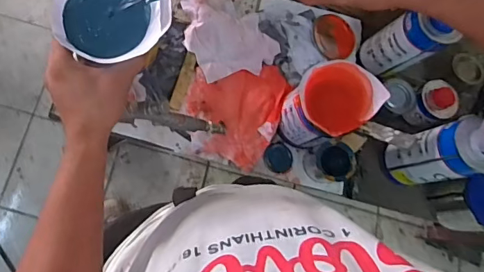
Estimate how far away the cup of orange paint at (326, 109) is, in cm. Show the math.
Edge pixels: (290, 145), (365, 70)
Actual size ≈ 17.8 cm
Size in the image = √((365 − 290)² + (145 − 70)²) = 106 px
Focal length ≈ 440 px
Distance from the camera = focal length × actual size ÷ size in the image = 440 × 17.8 ÷ 106 = 73.9 cm
